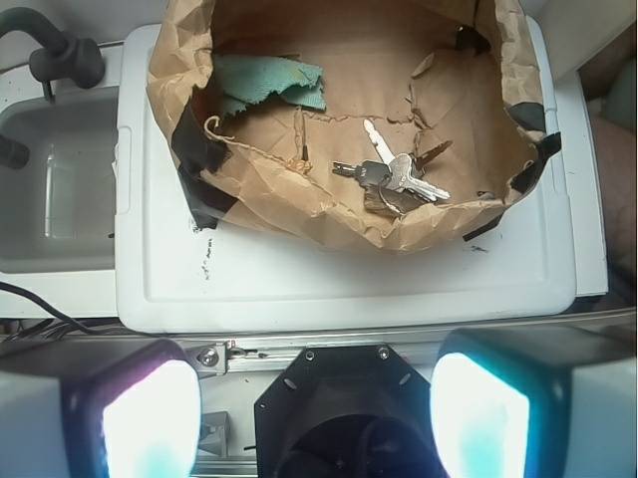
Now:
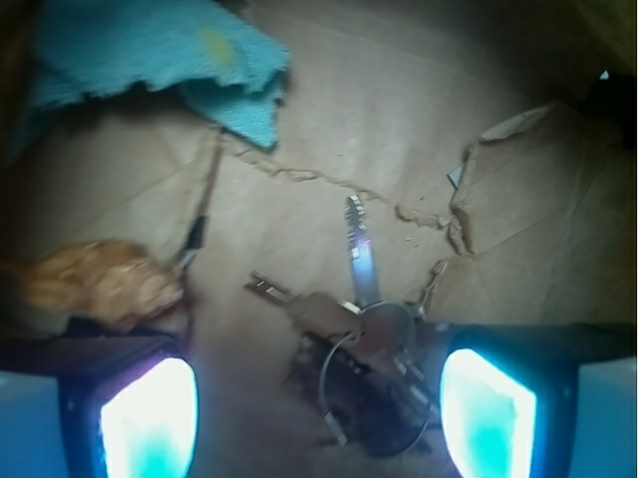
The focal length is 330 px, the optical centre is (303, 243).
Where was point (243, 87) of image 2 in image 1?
[308, 85]
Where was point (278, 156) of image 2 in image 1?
[328, 113]
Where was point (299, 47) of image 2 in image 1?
[322, 66]
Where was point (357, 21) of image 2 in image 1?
[343, 48]
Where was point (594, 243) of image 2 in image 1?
[484, 102]
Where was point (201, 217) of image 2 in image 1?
[304, 146]
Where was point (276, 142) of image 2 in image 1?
[326, 107]
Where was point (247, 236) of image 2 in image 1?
[326, 150]
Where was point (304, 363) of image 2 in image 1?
[370, 196]
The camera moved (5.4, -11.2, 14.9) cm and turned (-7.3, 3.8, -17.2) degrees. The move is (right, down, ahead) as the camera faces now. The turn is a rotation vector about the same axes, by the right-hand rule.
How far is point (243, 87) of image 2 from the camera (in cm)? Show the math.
Same point in image 1: (308, 85)
Lens distortion: small
Without the rotation = (308, 85) rotated by (7.3, -3.8, 17.2) degrees = (342, 37)
Parallax in x = 342 - 243 = 99 px
Pixels from centre = 342 - 303 = 39 px
Depth = (focal length · move right - pixels from centre · move ahead) / parallax = (330 · 5.4 - 39 · 14.9) / 99 = (1782 - 581.1) / 99 = 1200.9 / 99 = 12.1 cm
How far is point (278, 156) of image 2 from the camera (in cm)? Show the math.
Same point in image 1: (328, 113)
Lens distortion: small
Without the rotation = (328, 113) rotated by (7.3, -3.8, 17.2) degrees = (353, 74)
Parallax in y = 74 - 156 = -82 px
Pixels from centre = 74 - 243 = -169 px
Depth = (focal length · move down - pixels from centre · move ahead) / parallax = (330 · (-11.2) - (-169) · 14.9) / (-82) = (-3696 - (-2518.1)) / (-82) = -1177.9 / (-82) = 14.4 cm
